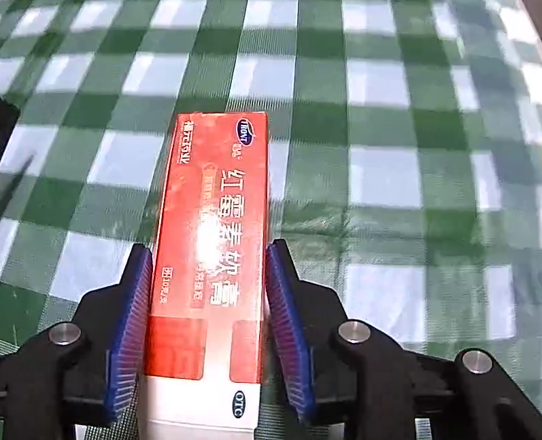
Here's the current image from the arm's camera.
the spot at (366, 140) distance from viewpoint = 190 millimetres
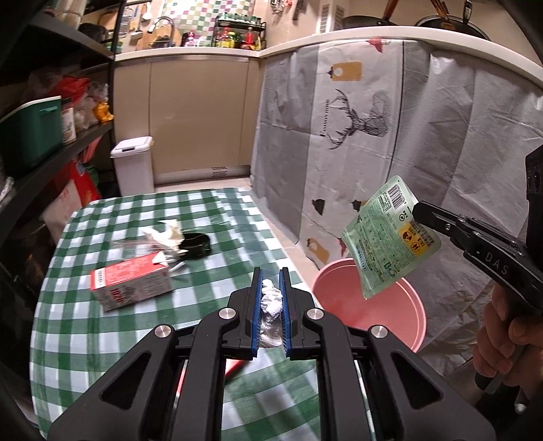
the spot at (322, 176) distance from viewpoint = 656 millimetres
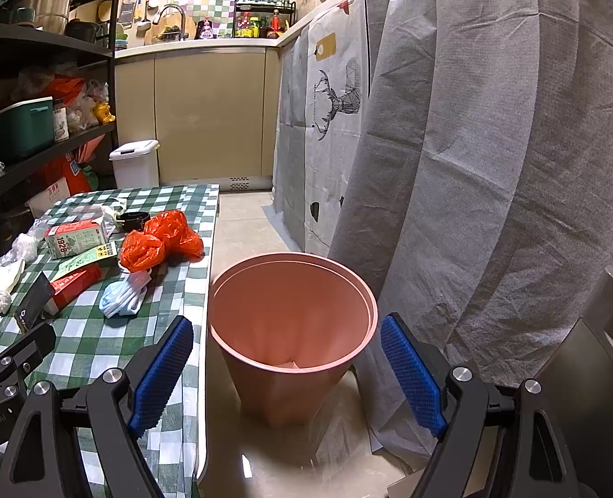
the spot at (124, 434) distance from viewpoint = 45 millimetres
